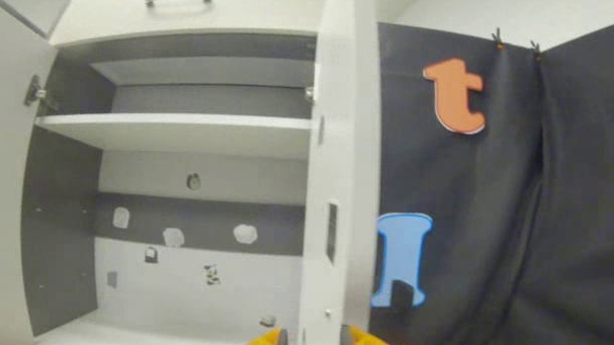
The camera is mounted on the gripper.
Operator: distance camera the spot at column 455, row 59
[centimetres] Use a full sentence.
Robot: The spot at column 455, row 59 appears at a camera distance of 88.1 cm.
Operator: Would the spot at column 578, row 153 be more than 34 cm from the camera in this shot? Answer yes or no.
Robot: yes
Operator: Guess how far the spot at column 342, row 240 is from the lens. [centimetres] Use a full sentence.
Robot: The spot at column 342, row 240 has a depth from the camera of 16.3 cm.
Operator: Need the farther of the spot at column 440, row 180 and the spot at column 334, row 121 from the camera. Use a full sentence.
Robot: Of the pair the spot at column 440, row 180 and the spot at column 334, row 121, the one farther out is the spot at column 440, row 180.
Operator: What's the distance to the spot at column 269, row 294 from the camera position? [centimetres] Use a full sentence.
Robot: From the lens, the spot at column 269, row 294 is about 64.7 cm away.
